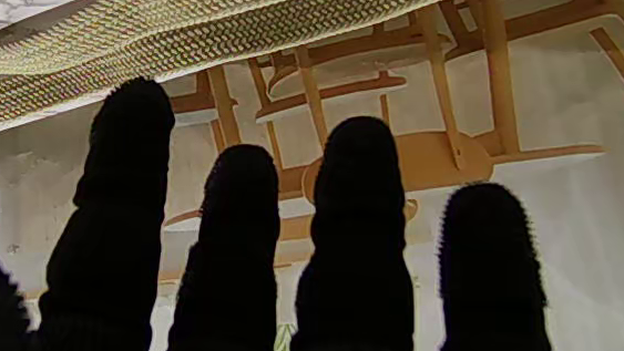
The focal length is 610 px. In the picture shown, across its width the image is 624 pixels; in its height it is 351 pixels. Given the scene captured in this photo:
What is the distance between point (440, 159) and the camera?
618 millimetres

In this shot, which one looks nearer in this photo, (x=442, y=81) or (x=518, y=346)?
(x=518, y=346)

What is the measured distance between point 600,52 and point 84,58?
487 millimetres

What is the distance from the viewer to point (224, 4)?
0.292m

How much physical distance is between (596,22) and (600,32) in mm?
10

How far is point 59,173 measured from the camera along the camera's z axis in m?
0.689

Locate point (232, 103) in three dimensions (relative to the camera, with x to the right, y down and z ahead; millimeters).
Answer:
(-88, -79, 654)

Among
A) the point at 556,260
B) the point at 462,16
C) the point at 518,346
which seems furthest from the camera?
the point at 462,16

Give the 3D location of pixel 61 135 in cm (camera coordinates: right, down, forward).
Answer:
(-30.5, -4.7, 69.8)

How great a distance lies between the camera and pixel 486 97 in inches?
24.44

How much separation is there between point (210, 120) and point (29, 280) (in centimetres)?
28.6

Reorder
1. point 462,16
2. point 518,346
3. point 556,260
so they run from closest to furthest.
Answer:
point 518,346
point 556,260
point 462,16

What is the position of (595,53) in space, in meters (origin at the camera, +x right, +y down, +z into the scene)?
(0.259, -0.116, 0.613)

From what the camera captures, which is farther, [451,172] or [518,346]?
[451,172]

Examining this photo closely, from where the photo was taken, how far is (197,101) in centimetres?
66.0

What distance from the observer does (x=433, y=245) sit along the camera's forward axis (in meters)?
0.607

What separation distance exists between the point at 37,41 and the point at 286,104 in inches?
13.91

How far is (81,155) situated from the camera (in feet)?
2.256

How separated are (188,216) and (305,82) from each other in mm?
188

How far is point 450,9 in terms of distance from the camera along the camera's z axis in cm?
63.1

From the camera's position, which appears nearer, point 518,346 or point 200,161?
point 518,346

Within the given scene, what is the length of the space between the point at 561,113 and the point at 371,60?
17.9 cm

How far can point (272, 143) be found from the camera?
64.2 cm
